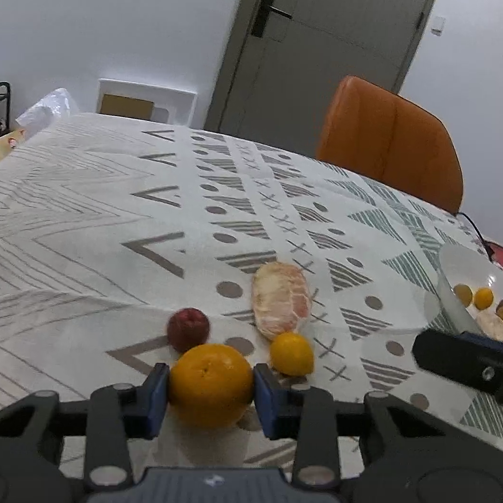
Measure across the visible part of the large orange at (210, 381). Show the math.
Actual size ≈ 3.3 cm
Endpoints: (210, 344), (210, 428)
Size in pixels = 428 - 344 = 84 px
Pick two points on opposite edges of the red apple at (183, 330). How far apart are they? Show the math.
Actual size ≈ 2.3 cm
Endpoints: (167, 338), (208, 319)
Size in pixels = √((208 - 167)² + (338 - 319)²) = 45 px
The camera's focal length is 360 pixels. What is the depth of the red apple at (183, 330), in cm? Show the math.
Depth = focal length · actual size / size in pixels = 360 · 2.3 / 45 = 18.4 cm
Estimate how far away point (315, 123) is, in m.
1.565
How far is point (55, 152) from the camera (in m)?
0.326
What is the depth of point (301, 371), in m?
0.189
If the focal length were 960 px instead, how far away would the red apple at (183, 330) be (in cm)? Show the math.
Depth = focal length · actual size / size in pixels = 960 · 2.3 / 45 = 49.1 cm
